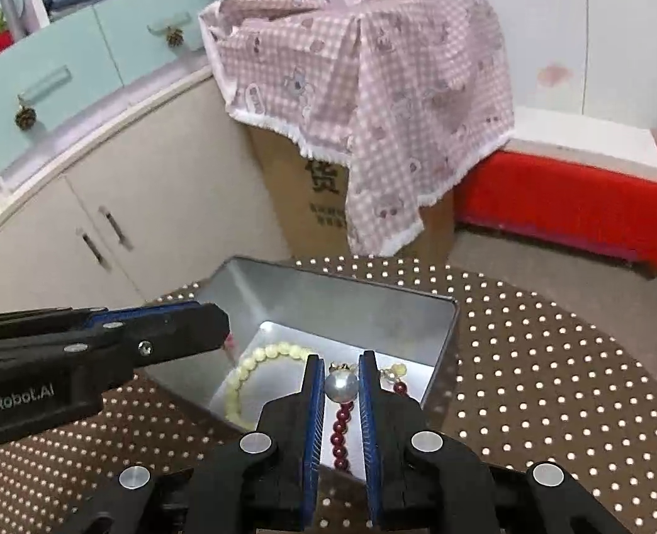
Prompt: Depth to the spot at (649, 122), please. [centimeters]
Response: 93.6 centimeters

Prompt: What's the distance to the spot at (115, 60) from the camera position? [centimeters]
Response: 74.7 centimeters

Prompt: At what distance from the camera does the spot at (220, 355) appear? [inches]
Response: 9.6 inches

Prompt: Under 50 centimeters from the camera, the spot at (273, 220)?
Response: No

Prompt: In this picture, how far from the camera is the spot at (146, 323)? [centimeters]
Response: 12.2 centimeters

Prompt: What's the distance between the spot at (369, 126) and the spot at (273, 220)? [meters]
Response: 0.598 meters

